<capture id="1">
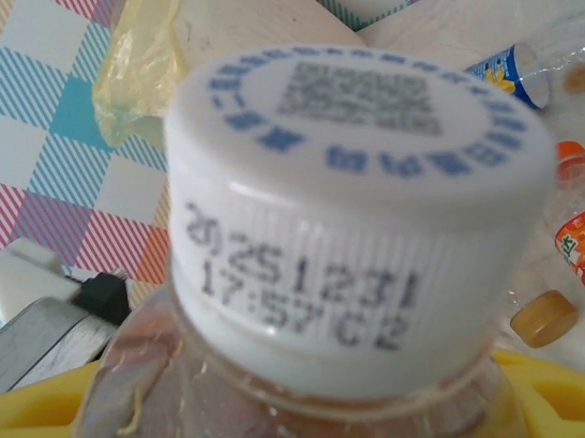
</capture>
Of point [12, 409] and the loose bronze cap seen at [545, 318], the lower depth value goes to point [12, 409].
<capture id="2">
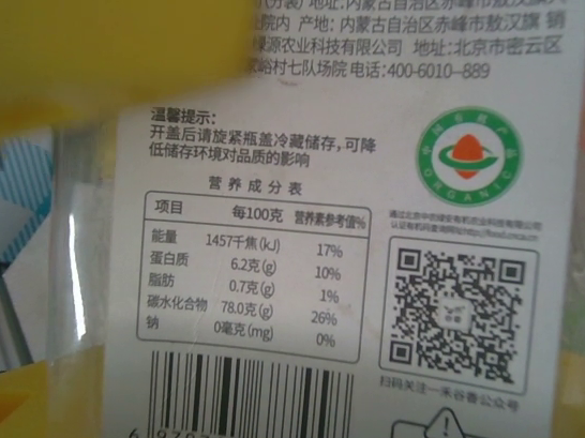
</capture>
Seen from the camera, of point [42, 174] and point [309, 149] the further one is point [42, 174].
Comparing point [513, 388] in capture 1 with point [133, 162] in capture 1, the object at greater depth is point [133, 162] in capture 1.
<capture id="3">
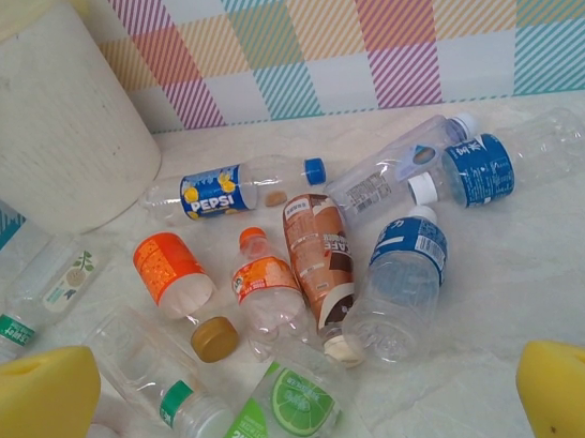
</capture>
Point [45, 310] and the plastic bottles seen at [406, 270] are 413 mm apart.
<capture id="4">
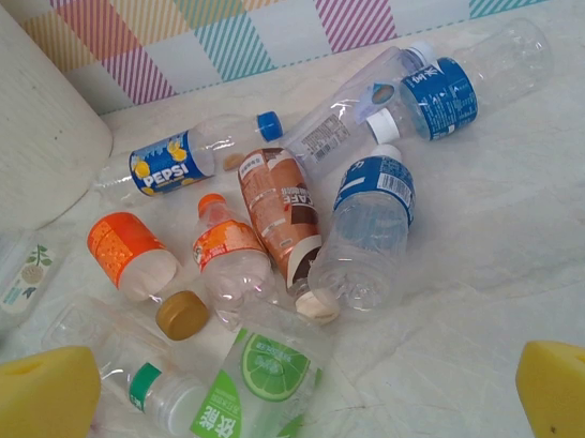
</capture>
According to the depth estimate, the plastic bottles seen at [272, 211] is 352 mm from the camera.
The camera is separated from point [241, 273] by 327 mm.
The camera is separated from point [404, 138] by 393 mm.
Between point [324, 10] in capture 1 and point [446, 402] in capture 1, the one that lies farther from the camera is point [324, 10] in capture 1.
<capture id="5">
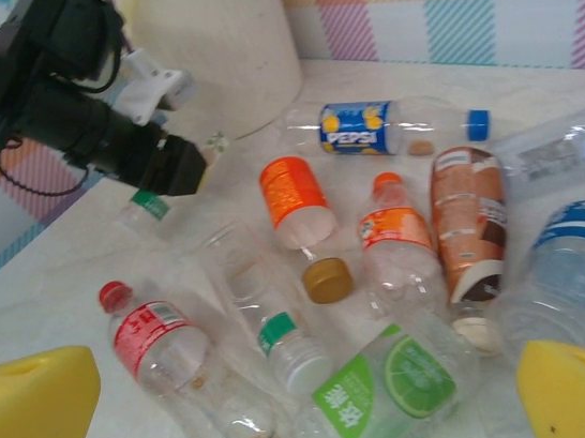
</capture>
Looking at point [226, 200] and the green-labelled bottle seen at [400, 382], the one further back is point [226, 200].
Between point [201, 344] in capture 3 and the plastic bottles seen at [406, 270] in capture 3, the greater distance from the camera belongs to point [201, 344] in capture 3.
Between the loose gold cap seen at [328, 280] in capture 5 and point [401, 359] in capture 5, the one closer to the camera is point [401, 359] in capture 5.
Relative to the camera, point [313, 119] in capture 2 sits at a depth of 53 mm.
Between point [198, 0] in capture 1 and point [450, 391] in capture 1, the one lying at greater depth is point [198, 0] in capture 1.
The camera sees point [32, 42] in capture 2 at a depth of 38 mm.
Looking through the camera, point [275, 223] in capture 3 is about 500 mm away.
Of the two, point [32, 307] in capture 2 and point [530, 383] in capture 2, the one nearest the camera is point [530, 383] in capture 2.
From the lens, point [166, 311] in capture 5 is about 359 mm away.
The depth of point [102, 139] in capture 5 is 362 mm.
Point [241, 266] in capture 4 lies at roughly 333 mm from the camera.
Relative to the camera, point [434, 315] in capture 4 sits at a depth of 306 mm.
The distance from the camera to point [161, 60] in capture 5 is 506 mm.
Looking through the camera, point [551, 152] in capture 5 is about 332 mm away.
